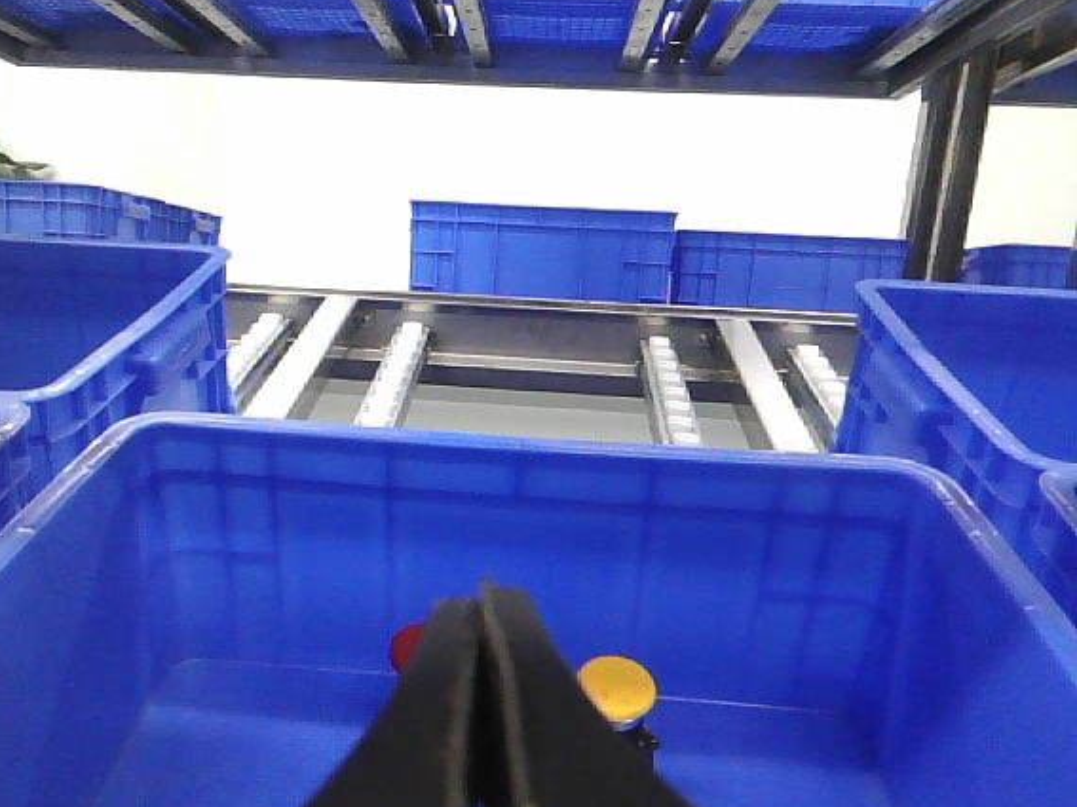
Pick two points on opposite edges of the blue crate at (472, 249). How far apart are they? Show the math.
Physical size ≈ 38.3 cm
Edge pixels: (412, 246), (670, 258)
Apparent size = √((670 - 412)² + (258 - 246)²) = 258 px
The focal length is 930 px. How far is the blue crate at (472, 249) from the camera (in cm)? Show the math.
Depth = focal length · physical size / apparent size = 930 · 38.3 / 258 = 138.1 cm
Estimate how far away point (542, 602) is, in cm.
50.7
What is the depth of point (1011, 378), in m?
0.738
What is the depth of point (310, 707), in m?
0.514
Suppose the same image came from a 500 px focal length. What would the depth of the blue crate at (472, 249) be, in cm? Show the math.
Depth = focal length · physical size / apparent size = 500 · 38.3 / 258 = 74.2 cm
